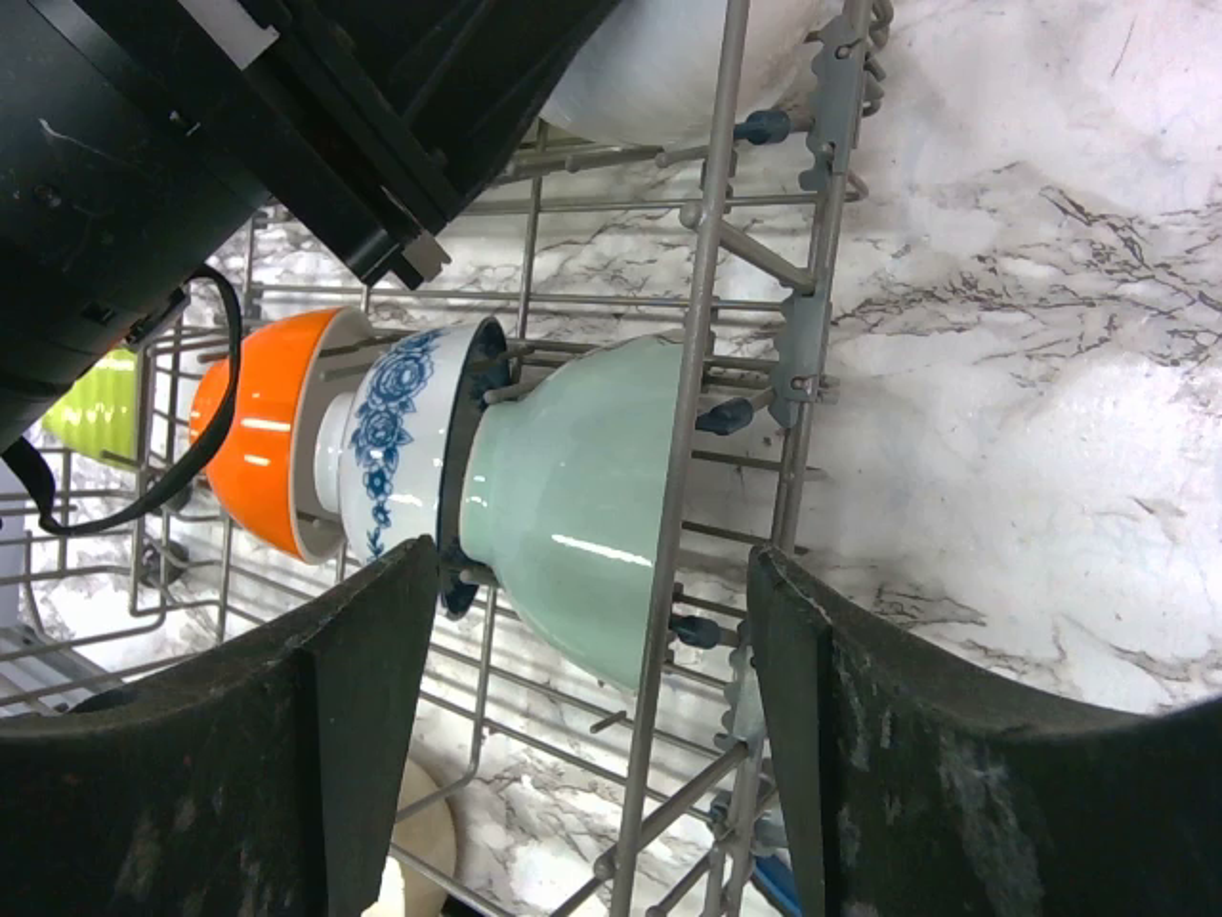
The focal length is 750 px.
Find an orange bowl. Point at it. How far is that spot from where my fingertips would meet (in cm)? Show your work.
Where the fingertips would meet: pixel (587, 562), depth ≈ 14.9 cm
Orange bowl: pixel (260, 476), depth ≈ 29.4 cm
Forward = object depth - fingertip depth = 29.4 - 14.9 = 14.5 cm
Right of the fingertips ≈ -13.5 cm
Down from the fingertips ≈ -1.4 cm
Distance = √(forward² + right² + down²) = √(14.5² + (-13.5)² + (-1.4)²) = 19.9 cm
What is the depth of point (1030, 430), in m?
0.264
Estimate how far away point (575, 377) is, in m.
0.217
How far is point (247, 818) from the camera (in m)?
0.075
